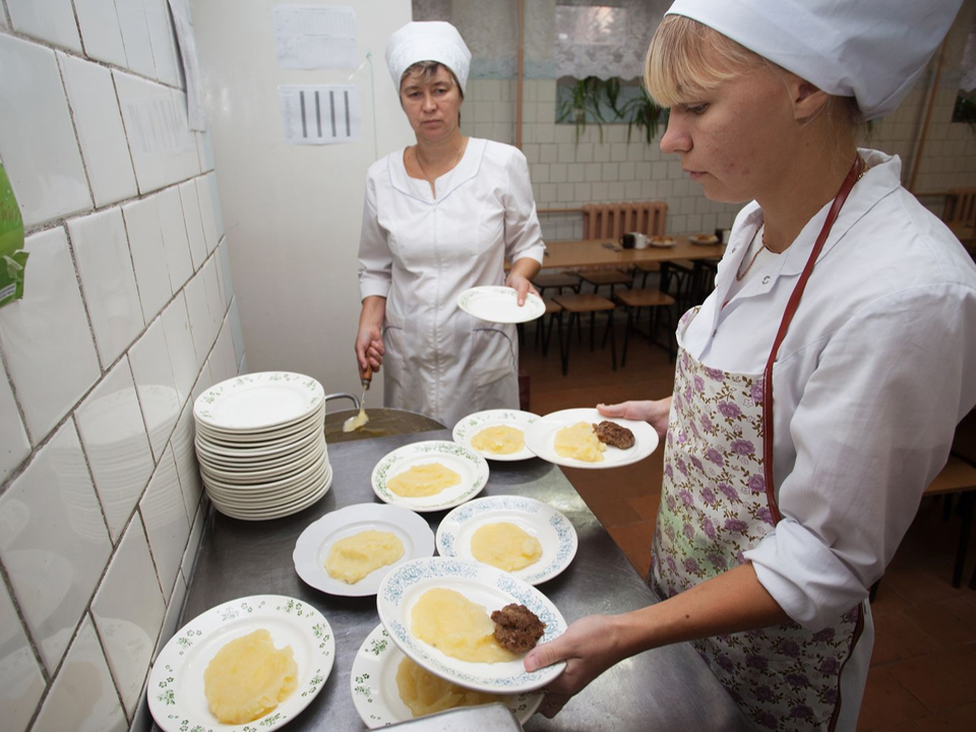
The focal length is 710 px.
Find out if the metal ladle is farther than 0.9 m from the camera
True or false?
True
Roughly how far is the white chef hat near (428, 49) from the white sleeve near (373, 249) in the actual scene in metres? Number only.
0.62
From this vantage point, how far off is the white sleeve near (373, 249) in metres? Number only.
2.21
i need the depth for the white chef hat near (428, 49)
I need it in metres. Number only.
1.87
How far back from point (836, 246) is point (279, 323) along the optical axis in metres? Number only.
1.60
